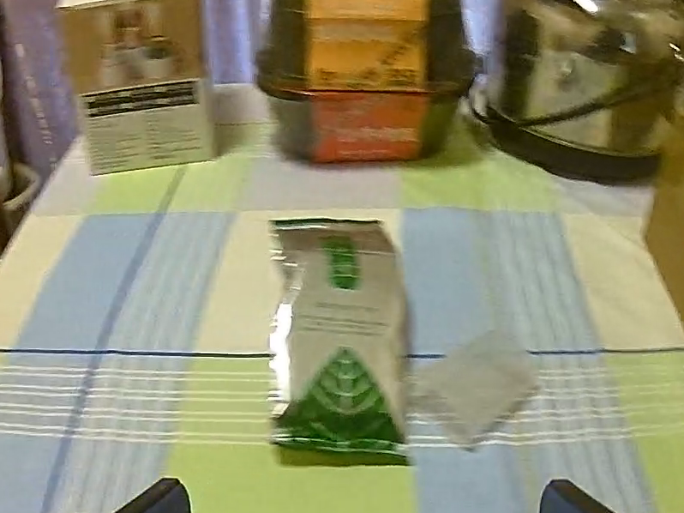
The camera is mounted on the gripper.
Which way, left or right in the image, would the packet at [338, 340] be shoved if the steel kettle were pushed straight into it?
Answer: Left
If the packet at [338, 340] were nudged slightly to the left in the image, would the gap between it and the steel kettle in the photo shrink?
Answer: No
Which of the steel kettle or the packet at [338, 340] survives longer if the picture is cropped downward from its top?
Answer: The packet
